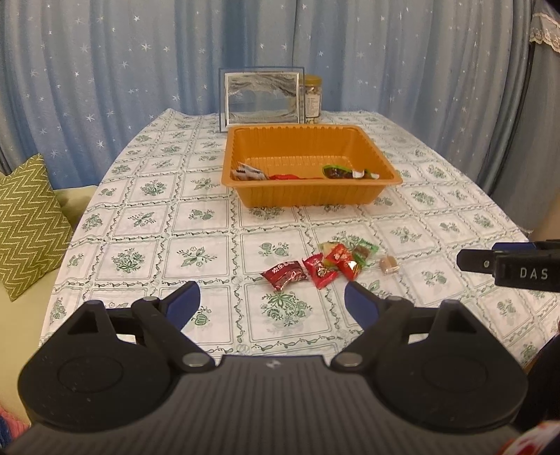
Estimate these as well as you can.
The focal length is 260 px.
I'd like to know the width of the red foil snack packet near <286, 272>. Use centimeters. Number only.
2.5
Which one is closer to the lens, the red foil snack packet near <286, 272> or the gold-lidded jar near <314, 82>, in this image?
red foil snack packet
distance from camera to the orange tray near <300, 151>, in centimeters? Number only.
51.7
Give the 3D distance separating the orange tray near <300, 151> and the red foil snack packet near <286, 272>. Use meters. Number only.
0.306
